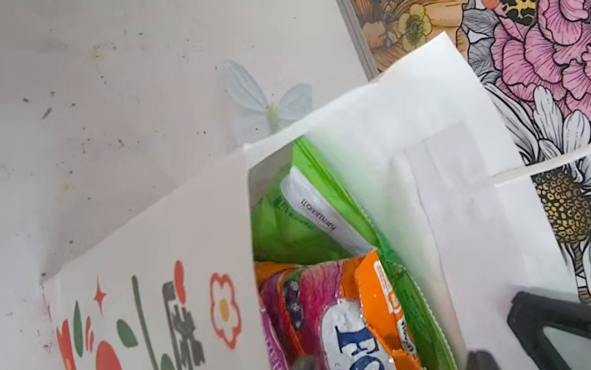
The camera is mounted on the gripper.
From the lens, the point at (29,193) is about 0.346 meters away.
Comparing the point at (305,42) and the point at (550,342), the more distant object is the point at (305,42).
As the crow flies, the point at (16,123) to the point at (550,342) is 0.348 meters.
